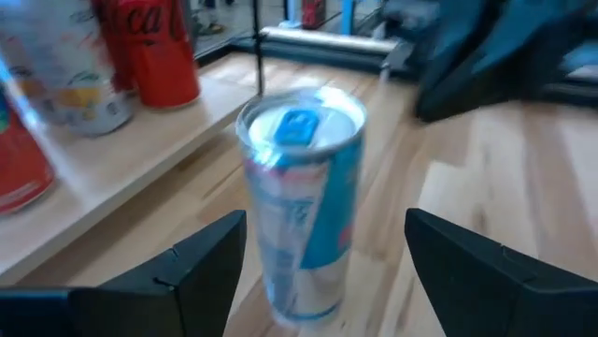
Q: Shove the blue-tabbed can @ [302, 124] away from the red cola can @ [150, 18]: does it go right or left in this picture?
A: Right.
Q: Would the red cola can @ [150, 18] need a longer hook than the blue-tabbed can @ [302, 124] to pull it in to the camera?
A: Yes.
Q: To grab the blue-tabbed can @ [302, 124] from the side while staying clear of the red cola can @ [150, 18], approach from its left or right side, camera's view?
A: Right.
Q: Using screen coordinates where y increases downward, is the dy needed to move a cursor from the blue-tabbed can @ [302, 124] to the red cola can @ [150, 18] positive or negative?
A: Negative.
Q: To drag a selection box from the center of the blue-tabbed can @ [302, 124] to the center of the red cola can @ [150, 18] in top-origin pixel coordinates, would the y displacement be negative or positive?
A: Negative.
